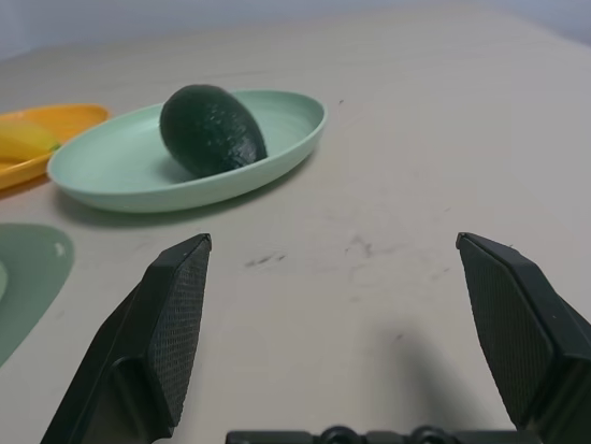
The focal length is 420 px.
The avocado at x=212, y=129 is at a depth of 24.4 centimeters.
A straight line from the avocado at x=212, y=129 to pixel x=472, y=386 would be 18.5 centimeters long.
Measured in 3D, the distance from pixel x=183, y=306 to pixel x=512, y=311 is 7.6 centimeters.
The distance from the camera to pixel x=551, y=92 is 32.2 centimeters.
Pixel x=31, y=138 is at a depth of 32.7 centimeters.
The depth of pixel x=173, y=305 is 9.7 centimeters.
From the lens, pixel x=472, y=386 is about 13.1 centimeters away.
